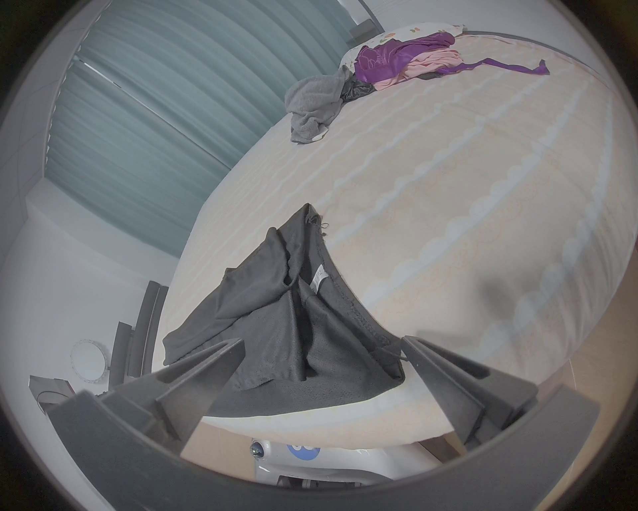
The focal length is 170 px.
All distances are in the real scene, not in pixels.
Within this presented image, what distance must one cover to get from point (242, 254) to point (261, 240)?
0.06 m

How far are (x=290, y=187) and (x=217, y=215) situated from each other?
1.565 feet

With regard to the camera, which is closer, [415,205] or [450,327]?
[450,327]

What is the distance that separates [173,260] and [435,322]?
2952 millimetres

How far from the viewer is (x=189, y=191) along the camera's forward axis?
4.845 ft

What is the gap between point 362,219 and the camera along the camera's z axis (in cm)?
17.8

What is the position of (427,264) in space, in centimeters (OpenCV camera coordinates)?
(8.4, 0.7, 11.8)

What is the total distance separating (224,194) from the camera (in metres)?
0.77

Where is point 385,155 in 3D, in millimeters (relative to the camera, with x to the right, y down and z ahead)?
(88, -131, 198)

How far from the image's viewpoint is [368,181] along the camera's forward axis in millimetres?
197

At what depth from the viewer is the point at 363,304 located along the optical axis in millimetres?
137

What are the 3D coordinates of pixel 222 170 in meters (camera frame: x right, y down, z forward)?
(-0.929, -0.816, 1.426)

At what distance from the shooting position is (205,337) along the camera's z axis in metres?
0.26

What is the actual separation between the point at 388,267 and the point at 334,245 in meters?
0.07

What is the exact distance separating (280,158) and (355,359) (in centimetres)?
50.4

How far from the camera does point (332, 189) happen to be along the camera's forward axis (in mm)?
232

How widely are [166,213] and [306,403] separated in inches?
93.55

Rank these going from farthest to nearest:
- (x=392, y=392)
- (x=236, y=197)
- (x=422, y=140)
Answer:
1. (x=236, y=197)
2. (x=422, y=140)
3. (x=392, y=392)

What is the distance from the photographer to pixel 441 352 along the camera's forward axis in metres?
0.06

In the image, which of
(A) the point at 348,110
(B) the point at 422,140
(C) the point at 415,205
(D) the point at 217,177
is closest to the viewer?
(C) the point at 415,205

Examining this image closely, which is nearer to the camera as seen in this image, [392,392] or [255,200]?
[392,392]

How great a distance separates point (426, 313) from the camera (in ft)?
0.34

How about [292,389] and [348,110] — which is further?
[348,110]
